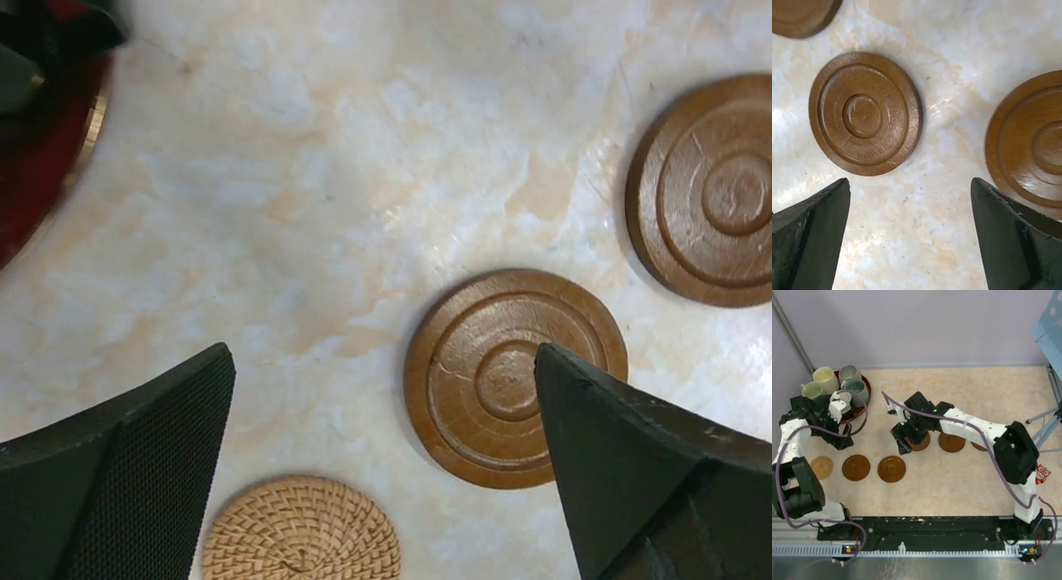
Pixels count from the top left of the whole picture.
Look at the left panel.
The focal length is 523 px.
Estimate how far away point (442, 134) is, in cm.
23.9
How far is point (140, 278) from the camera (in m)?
0.237
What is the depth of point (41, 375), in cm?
24.0
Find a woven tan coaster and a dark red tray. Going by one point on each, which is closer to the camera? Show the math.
Woven tan coaster: at (300, 529), depth ≈ 25.8 cm
Dark red tray: at (44, 145), depth ≈ 21.1 cm
Comparison: 21.1 < 25.8
Closer to the camera: dark red tray
